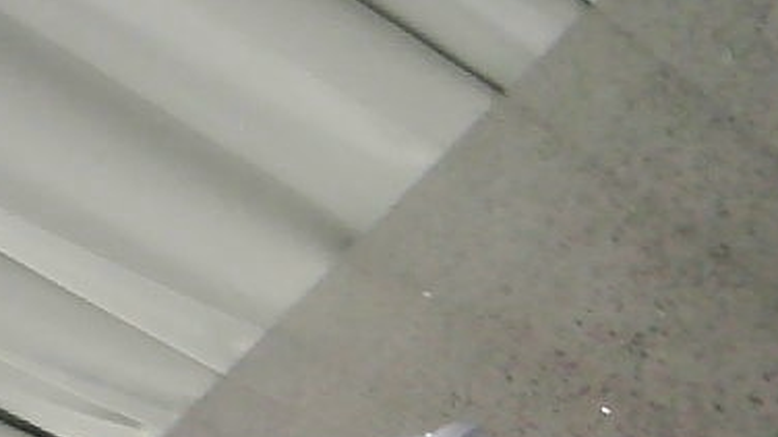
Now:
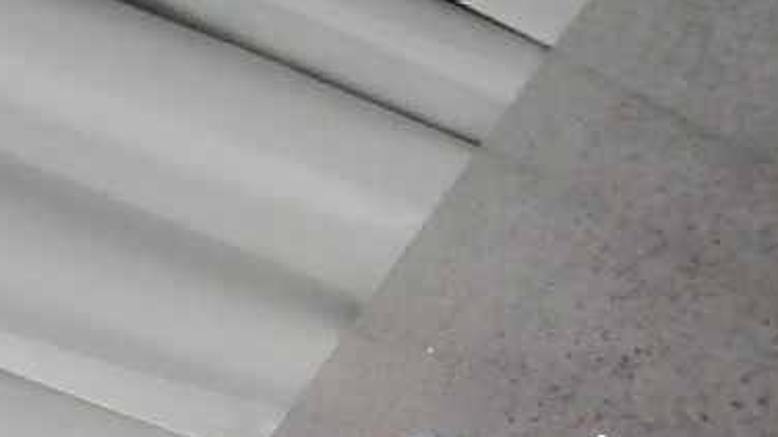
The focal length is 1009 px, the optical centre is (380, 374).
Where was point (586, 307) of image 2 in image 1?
[602, 277]
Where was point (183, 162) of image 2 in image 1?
[192, 63]
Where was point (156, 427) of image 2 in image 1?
[126, 330]
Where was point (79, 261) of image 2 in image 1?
[70, 151]
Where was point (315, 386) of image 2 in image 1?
[296, 310]
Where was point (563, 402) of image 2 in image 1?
[567, 370]
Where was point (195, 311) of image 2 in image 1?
[184, 219]
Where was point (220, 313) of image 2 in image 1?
[209, 224]
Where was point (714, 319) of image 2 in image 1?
[740, 311]
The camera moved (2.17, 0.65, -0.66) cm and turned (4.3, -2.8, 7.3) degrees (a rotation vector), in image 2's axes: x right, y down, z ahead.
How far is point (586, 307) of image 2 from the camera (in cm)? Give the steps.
Match in image 1: (602, 277)
Lens distortion: small
With the camera's turn undone = (602, 277) rotated by (-4.3, 2.8, -7.3) degrees = (643, 321)
Shift in x = 643 − 586 = 57 px
Pixels from centre = 643 − 380 = 263 px
Depth = (focal length × move right − pixels from centre × move ahead) ÷ shift = (1009 × 2.17 − 263 × (-0.66)) ÷ 57 = (2189.53 − (-173.58)) ÷ 57 = 2363.11 ÷ 57 = 41.5 cm
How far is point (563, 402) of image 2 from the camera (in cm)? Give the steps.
Match in image 1: (567, 370)
Lens distortion: small
With the camera's turn undone = (567, 370) rotated by (-4.3, 2.8, -7.3) degrees = (622, 419)
Shift in x = 622 − 563 = 59 px
Pixels from centre = 622 − 380 = 242 px
Depth = (focal length × move right − pixels from centre × move ahead) ÷ shift = (1009 × 2.17 − 242 × (-0.66)) ÷ 59 = (2189.53 − (-159.72)) ÷ 59 = 2349.25 ÷ 59 = 39.8 cm
